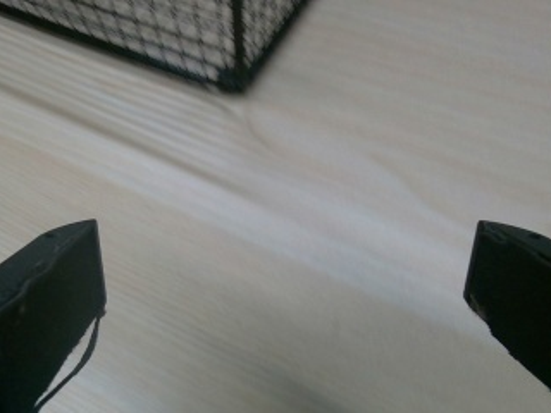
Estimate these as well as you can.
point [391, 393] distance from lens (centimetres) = 14.3
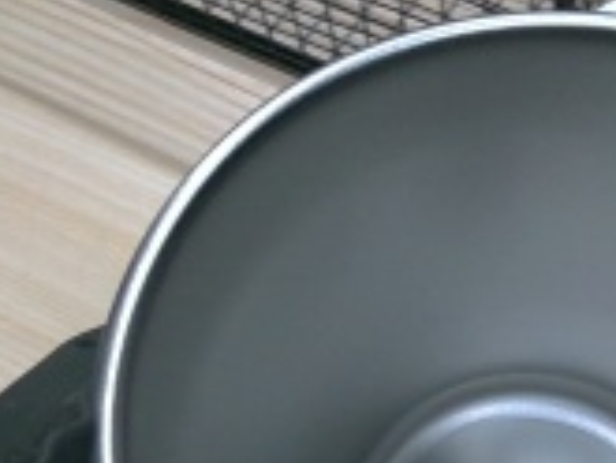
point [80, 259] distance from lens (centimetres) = 25.9
